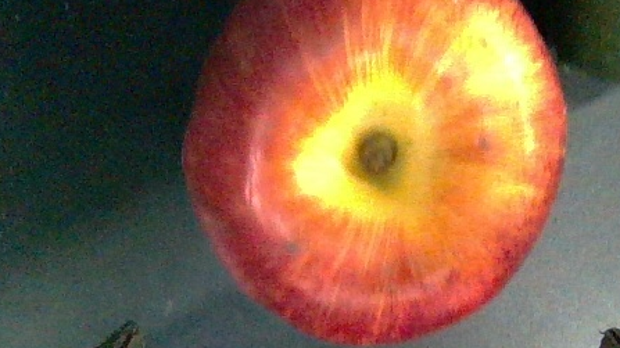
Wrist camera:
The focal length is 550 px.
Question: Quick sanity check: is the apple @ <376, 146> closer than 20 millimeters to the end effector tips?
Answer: No

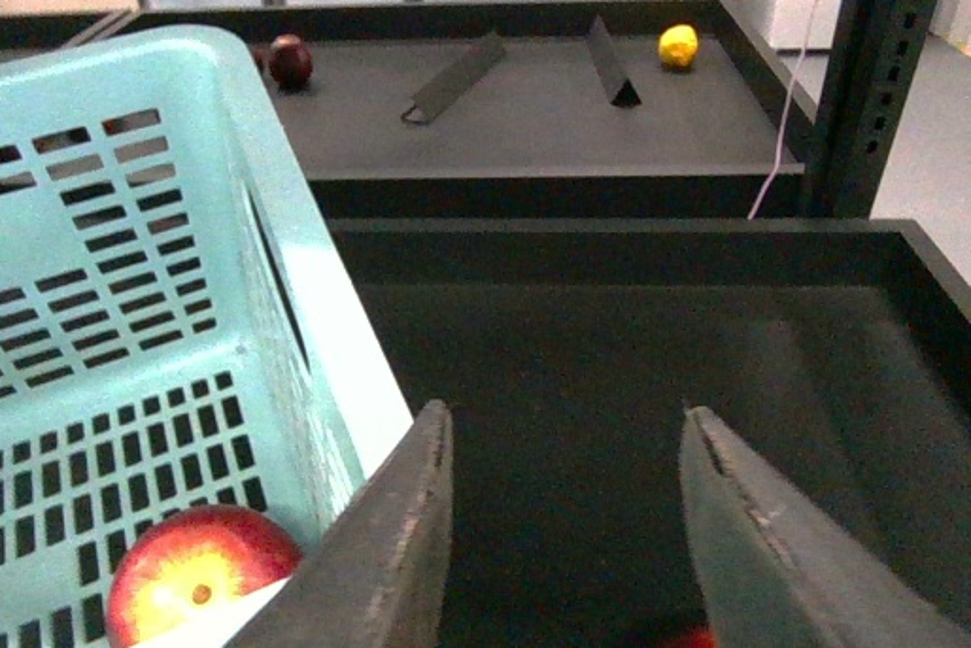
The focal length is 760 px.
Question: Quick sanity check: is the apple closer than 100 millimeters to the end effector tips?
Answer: No

